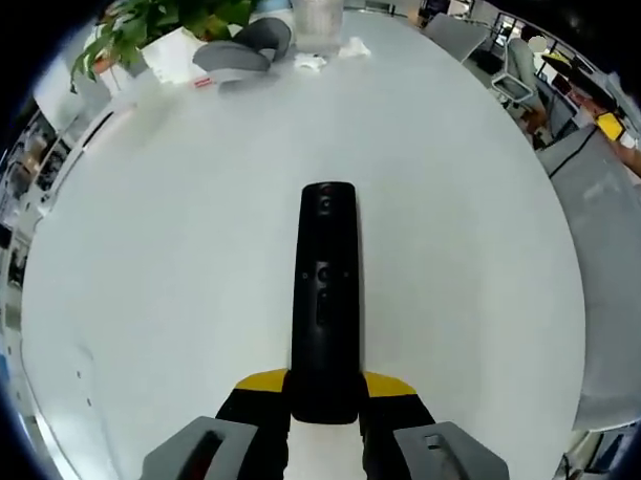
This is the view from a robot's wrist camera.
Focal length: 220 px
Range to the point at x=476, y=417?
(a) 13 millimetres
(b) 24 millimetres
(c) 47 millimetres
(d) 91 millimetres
d
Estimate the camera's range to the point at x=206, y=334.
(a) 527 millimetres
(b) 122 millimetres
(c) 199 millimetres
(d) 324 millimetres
b
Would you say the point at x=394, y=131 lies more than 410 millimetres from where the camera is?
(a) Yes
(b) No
b
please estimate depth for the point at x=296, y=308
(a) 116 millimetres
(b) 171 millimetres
a
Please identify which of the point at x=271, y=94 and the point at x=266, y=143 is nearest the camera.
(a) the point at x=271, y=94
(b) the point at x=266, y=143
b
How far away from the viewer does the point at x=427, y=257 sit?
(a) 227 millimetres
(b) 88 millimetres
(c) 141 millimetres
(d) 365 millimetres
c
